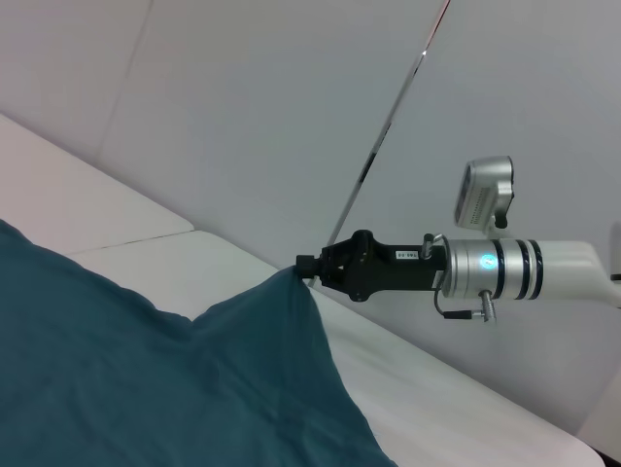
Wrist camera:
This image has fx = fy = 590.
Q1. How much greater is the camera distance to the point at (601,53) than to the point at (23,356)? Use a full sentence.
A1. The distance from the camera to the point at (601,53) minus the distance to the point at (23,356) comes out to 0.260 metres.

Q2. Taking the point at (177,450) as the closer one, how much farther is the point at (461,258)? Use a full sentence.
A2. Along the depth axis, the point at (461,258) lies beyond the point at (177,450) by 0.157 metres.

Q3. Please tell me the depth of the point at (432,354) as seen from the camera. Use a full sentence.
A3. The point at (432,354) has a depth from the camera of 0.781 metres.

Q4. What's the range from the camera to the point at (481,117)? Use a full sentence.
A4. The point at (481,117) lies at roughly 0.706 metres from the camera.

